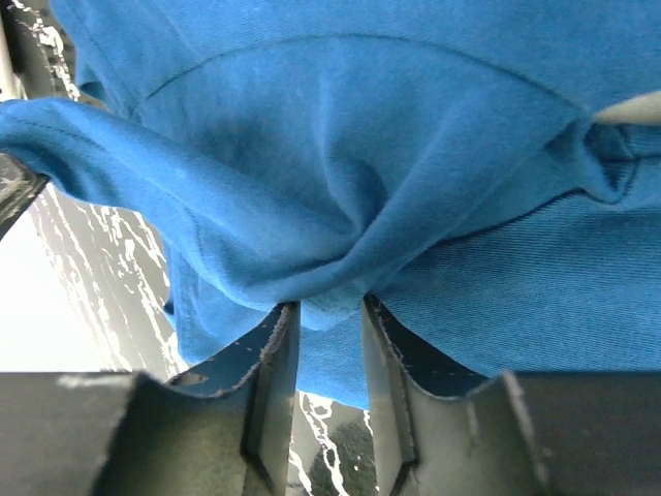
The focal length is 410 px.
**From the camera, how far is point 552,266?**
~0.107 meters

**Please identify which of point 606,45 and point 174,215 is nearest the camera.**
point 606,45

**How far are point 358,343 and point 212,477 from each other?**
~0.116 meters

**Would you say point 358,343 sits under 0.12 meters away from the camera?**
nope

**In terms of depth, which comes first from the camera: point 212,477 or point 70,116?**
point 212,477

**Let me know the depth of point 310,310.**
~0.147 meters

